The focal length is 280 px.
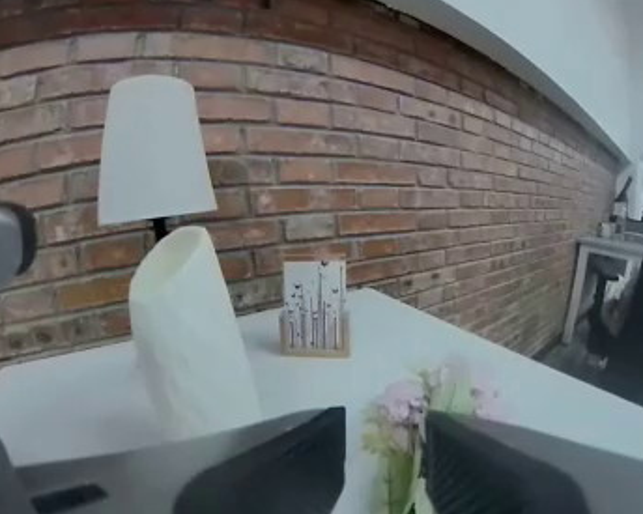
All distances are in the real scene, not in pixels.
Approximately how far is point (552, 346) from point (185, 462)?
6.886ft

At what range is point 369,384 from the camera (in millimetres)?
319

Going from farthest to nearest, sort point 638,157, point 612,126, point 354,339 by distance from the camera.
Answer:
point 638,157 > point 612,126 > point 354,339

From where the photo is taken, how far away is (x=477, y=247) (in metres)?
0.84

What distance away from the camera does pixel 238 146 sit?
1.666 ft

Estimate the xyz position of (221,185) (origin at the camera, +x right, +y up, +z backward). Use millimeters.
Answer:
(-181, 127, -509)

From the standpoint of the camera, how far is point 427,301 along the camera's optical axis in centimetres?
77.7

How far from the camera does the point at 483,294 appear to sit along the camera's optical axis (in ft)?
2.96

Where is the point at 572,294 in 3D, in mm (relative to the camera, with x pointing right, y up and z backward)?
(1617, -226, -1366)

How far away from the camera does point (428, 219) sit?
2.377 ft

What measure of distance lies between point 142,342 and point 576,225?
1967mm

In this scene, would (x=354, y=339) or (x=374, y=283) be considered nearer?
(x=354, y=339)

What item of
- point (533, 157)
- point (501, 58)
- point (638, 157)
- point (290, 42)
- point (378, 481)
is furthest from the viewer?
point (638, 157)

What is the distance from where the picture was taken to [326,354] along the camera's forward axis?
0.39 metres

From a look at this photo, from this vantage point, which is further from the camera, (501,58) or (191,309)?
(501,58)

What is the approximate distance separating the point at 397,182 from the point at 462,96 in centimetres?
36.6

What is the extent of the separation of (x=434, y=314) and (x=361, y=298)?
329 mm

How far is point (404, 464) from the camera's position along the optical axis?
7.02 inches

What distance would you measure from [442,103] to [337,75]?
0.32 meters

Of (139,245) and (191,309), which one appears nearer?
(191,309)

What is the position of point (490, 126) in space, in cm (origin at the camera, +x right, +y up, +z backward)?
(52.9, 44.3, -77.2)

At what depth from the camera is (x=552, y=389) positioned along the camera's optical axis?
0.789 ft

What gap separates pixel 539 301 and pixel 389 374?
1.32 m
